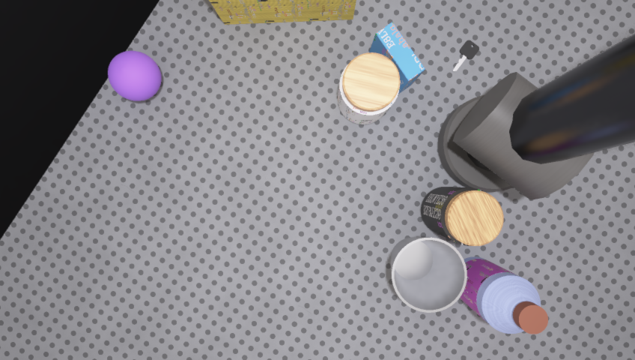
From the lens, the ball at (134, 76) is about 50.5 centimetres away.
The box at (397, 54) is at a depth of 47.8 centimetres.
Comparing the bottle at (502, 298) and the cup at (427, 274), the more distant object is the cup.
